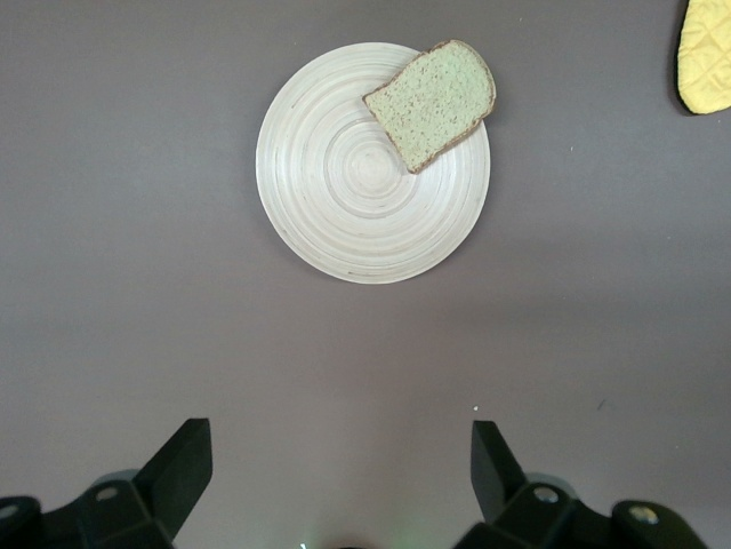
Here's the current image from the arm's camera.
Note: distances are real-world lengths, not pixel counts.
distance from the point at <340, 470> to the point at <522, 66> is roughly 63.9 cm
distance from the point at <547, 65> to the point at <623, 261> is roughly 28.7 cm
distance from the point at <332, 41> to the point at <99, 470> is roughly 73.6 cm
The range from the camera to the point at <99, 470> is 69.9 cm.
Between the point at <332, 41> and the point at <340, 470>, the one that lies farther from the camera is the point at <340, 470>.
